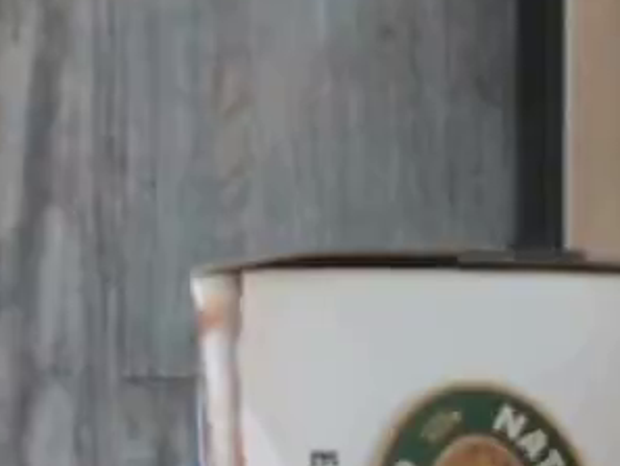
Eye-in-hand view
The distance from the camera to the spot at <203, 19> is 53.0 cm.
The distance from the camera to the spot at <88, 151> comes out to 51.9 cm.
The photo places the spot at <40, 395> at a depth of 50.5 cm.
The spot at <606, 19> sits 46.1 cm from the camera.
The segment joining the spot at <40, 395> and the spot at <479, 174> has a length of 20.4 cm.
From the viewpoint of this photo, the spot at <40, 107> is 51.9 cm away.
